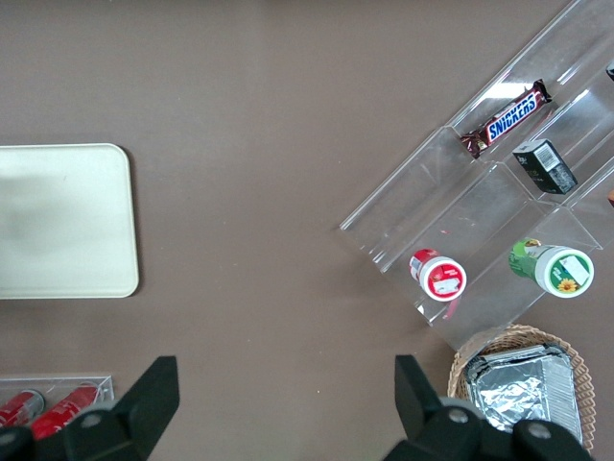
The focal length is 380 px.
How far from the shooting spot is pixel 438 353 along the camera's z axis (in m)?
0.652

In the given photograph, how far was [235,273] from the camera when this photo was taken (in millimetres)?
637

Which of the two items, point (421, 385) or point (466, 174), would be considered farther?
point (466, 174)

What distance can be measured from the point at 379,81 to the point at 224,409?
2.002 ft

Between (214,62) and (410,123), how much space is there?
0.316 m

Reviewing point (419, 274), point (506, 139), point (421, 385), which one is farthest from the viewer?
point (506, 139)

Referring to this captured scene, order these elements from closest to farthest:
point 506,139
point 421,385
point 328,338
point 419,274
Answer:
point 421,385 → point 419,274 → point 506,139 → point 328,338

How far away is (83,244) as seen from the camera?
2.097ft

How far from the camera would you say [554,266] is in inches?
15.50

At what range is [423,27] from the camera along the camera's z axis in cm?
57.3

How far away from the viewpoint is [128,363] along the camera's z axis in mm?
672

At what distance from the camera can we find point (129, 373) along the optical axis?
0.674 m

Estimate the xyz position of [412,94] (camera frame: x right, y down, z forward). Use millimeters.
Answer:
(153, -205, 588)

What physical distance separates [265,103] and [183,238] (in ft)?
0.844

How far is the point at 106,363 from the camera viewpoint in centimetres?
67.2

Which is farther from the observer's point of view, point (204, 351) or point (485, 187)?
point (204, 351)

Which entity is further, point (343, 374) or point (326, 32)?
point (343, 374)

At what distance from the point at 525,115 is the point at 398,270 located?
0.942ft

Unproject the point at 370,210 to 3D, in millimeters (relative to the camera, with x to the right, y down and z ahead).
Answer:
(93, -27, 612)

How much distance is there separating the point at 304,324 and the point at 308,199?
0.695 feet

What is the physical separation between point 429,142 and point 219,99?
13.17 inches

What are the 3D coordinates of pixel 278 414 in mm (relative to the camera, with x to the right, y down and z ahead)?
(-60, 329, 673)

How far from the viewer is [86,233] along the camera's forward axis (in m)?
0.637
